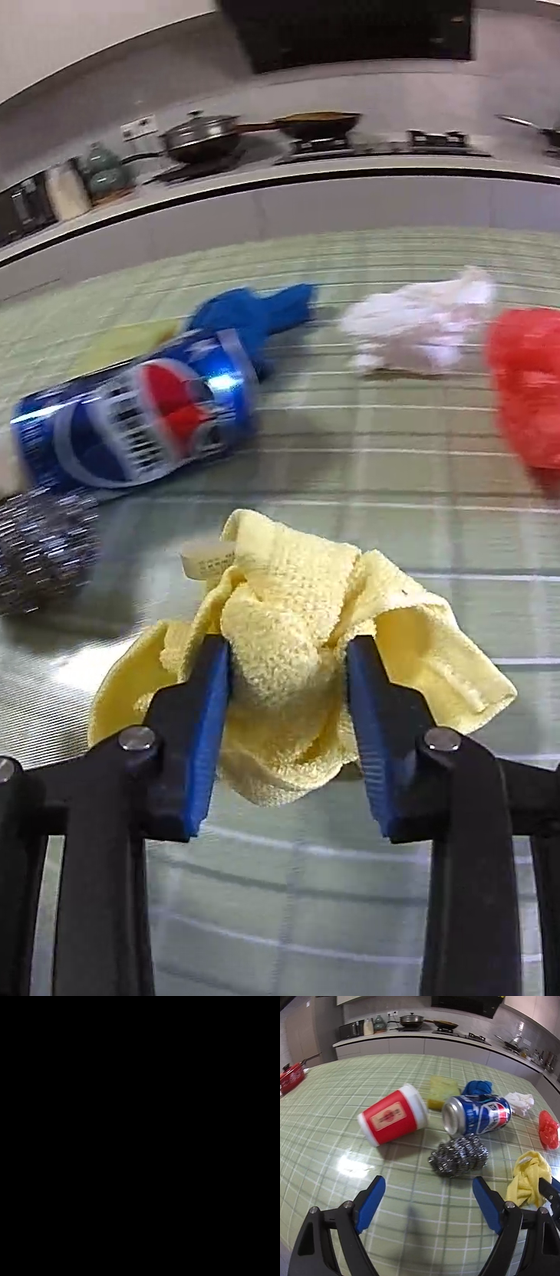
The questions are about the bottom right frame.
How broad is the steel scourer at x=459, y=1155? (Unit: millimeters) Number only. 43
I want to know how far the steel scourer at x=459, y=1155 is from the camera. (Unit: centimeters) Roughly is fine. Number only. 14
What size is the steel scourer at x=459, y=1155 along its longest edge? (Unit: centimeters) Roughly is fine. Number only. 7
